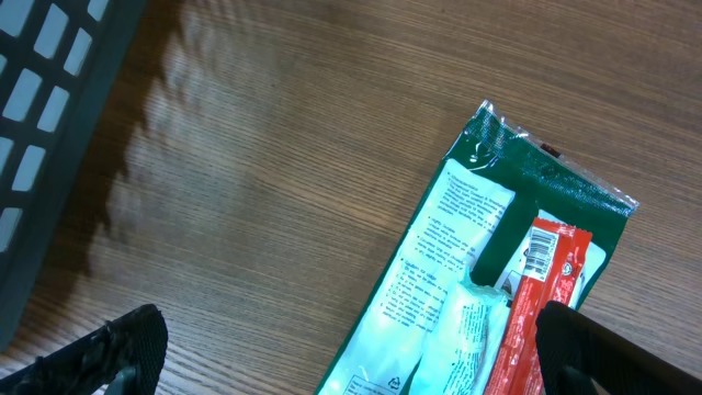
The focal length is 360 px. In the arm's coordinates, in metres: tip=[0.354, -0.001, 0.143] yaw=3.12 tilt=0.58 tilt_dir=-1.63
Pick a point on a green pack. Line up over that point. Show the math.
Green pack: at (506, 181)
Spot straight below the gripper: (345, 273)
Offset right in the image ~ 0.113 m
Offset up in the image ~ 0.064 m
Image right, in the arm's axes = (cos(yaw), sin(yaw)) = (cos(3.12), sin(3.12)) = (-1.000, 0.022)
Image up, in the arm's axes = (-sin(yaw), cos(yaw)) = (-0.022, -1.000)
Move = offset right * image right + offset up * image up = 0.113 * (-1.000, 0.022) + 0.064 * (-0.022, -1.000) = (-0.114, -0.062) m
Goal = tip + move = (0.354, -0.001) + (-0.114, -0.062) = (0.240, -0.063) m
Length of the move = sqrt((-0.114)**2 + (-0.062)**2) = 0.130 m
Lined up already (within 0.02 m)? 0.130 >= 0.02, so no
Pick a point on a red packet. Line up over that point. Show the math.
Red packet: at (559, 243)
Spot straight below the gripper: (345, 273)
Offset right in the image ~ 0.132 m
Offset up in the image ~ 0.022 m
Image right, in the arm's axes = (cos(yaw), sin(yaw)) = (cos(3.12), sin(3.12)) = (-1.000, 0.022)
Image up, in the arm's axes = (-sin(yaw), cos(yaw)) = (-0.022, -1.000)
Move = offset right * image right + offset up * image up = 0.132 * (-1.000, 0.022) + 0.022 * (-0.022, -1.000) = (-0.132, -0.019) m
Goal = tip + move = (0.354, -0.001) + (-0.132, -0.019) = (0.222, -0.020) m
Length of the move = sqrt((-0.132)**2 + (-0.019)**2) = 0.133 m
Lined up already (within 0.02 m)? 0.133 >= 0.02, so no
